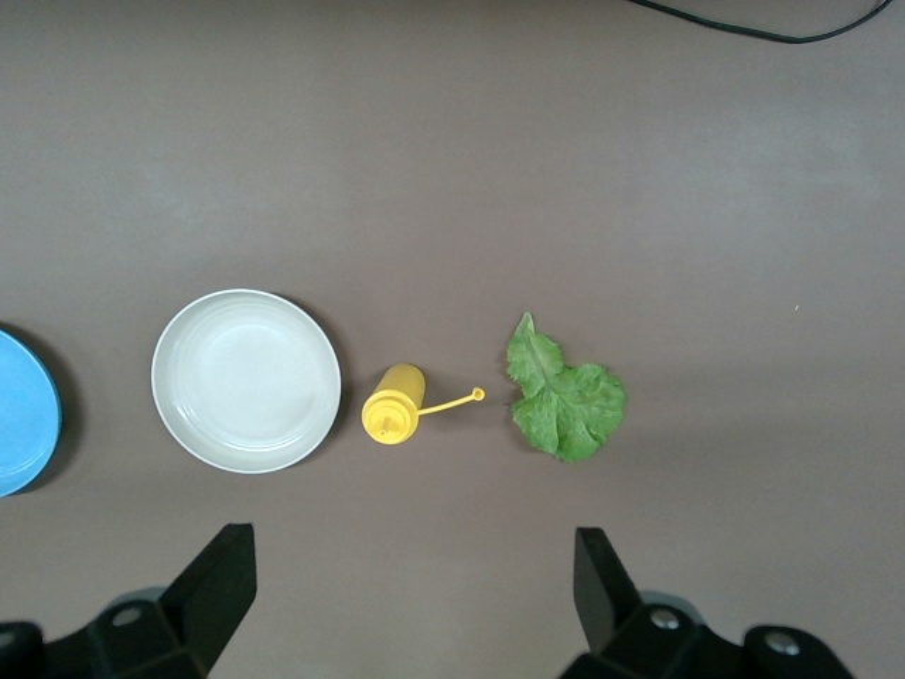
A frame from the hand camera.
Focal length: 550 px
> The plate at [246, 382]: how wide? Reply in plain English.
Something like 19.7 centimeters.
> How far from the camera would you say the leaf is? Reply in plain English.
59.0 centimeters from the camera.
> From the camera, how far is the yellow squeeze bottle? Reply in plain English.
Depth: 45.1 centimeters.
